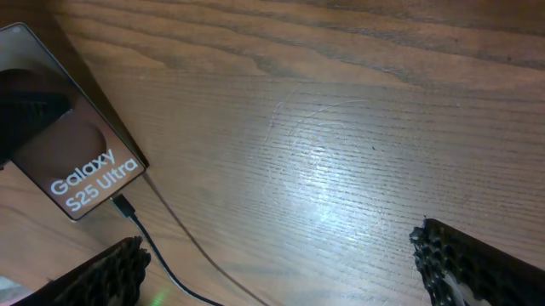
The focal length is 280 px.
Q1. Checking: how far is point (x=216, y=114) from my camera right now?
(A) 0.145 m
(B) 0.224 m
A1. (B) 0.224 m

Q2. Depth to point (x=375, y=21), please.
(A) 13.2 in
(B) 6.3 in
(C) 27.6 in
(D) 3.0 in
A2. (B) 6.3 in

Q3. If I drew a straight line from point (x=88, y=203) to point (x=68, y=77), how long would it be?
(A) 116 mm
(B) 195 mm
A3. (A) 116 mm

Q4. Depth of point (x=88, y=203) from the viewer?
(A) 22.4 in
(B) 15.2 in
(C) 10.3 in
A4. (C) 10.3 in

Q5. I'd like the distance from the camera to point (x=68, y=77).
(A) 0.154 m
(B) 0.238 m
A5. (B) 0.238 m

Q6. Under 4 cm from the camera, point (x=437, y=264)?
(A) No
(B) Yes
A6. (A) No

